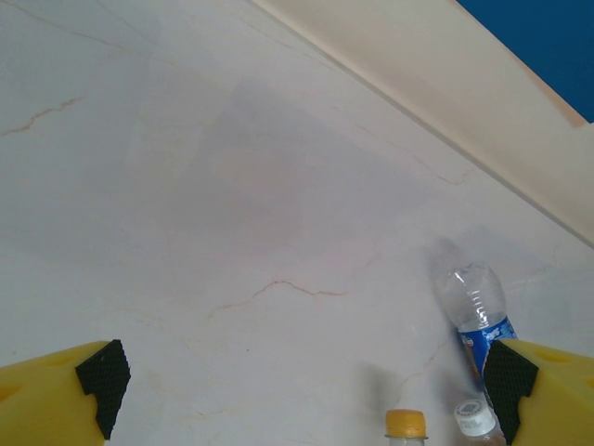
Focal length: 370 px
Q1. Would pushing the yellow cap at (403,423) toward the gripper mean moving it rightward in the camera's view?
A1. no

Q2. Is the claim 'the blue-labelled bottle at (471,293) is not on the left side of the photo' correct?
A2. yes

